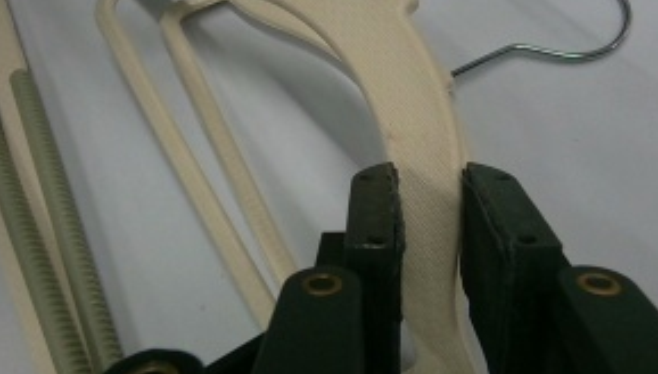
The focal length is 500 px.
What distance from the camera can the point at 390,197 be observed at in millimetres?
81

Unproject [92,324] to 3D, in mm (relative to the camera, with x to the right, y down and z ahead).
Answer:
(-61, 36, 136)

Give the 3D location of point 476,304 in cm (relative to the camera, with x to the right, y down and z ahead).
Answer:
(2.5, 2.0, 8.1)

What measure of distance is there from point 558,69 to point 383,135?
0.318 ft

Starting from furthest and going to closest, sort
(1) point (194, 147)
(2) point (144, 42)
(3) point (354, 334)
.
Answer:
(2) point (144, 42)
(1) point (194, 147)
(3) point (354, 334)

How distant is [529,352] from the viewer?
71 mm

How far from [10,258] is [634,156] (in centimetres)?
18.7

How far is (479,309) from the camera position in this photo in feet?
0.265

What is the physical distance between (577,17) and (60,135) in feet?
0.589

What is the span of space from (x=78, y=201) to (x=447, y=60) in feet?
0.410

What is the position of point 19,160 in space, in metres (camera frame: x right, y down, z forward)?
(-0.095, -0.008, 0.165)

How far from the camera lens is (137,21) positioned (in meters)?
0.188

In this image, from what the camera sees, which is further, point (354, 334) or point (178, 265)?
point (178, 265)

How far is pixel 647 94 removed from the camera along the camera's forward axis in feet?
0.489

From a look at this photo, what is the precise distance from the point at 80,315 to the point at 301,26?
11.0cm

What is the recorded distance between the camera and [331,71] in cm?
16.8

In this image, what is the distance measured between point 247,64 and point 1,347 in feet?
0.353

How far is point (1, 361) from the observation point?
14.2 cm

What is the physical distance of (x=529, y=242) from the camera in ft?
0.222

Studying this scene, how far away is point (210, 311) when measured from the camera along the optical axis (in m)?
0.140

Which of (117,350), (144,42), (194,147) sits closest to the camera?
(117,350)

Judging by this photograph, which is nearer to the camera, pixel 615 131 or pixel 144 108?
pixel 615 131

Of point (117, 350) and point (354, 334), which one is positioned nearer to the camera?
point (354, 334)
